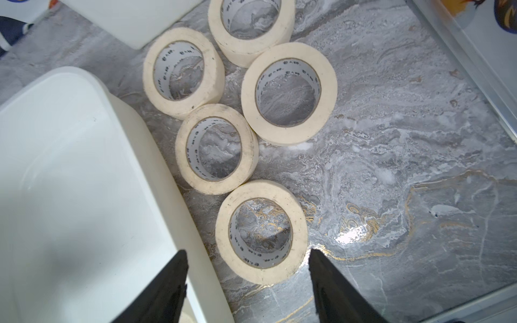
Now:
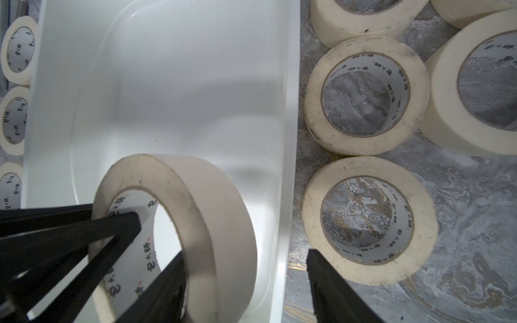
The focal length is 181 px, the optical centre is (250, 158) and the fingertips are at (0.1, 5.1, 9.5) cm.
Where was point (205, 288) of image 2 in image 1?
out of view
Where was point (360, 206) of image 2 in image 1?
[265, 217]
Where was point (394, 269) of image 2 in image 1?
[294, 255]
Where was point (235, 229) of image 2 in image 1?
out of view
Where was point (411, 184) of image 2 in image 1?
[271, 190]
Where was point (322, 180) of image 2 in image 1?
[220, 222]
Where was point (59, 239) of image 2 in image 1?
out of view
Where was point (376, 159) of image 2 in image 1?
[243, 186]
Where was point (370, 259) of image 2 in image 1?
[281, 257]
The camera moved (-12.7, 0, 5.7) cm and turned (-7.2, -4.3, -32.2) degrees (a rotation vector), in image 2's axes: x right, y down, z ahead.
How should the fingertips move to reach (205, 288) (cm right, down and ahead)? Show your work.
Match in image 1: out of view, so can't triangulate
Estimated depth ≈ 7.6 cm
Right of the camera ≈ -1.9 cm
Down from the camera ≈ 5.1 cm
From the fingertips = (right, down, depth) − fingertips = (-1.9, 5.1, 7.6) − (0.1, 5.1, 9.5) = (-2.0, 0.0, -1.9) cm
Between the fingers? yes
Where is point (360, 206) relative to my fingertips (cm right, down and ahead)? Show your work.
Match in image 1: (265, 217)
Lens distortion: small
Corrected for the turn = (265, 217) rotated by (7.2, 4.3, 32.2) degrees = (251, 197)
Parallax in x = 251 − 360 = -109 px
Pixels from centre = 251 − 250 = 1 px
Depth = (focal length × move right − pixels from centre × move ahead) / parallax = (181 × (-12.7) − 1 × 5.7) / (-109) = (-2298.7 − 5.7) / (-109) = -2304.4 / (-109) = 21.1 cm
Right of the camera ≈ 12.8 cm
Down from the camera ≈ 5.3 cm
From the fingertips = (right, down, depth) − fingertips = (12.8, 5.3, 21.1) − (0.1, 5.1, 9.5) = (12.7, 0.2, 11.6) cm
Between the fingers? no
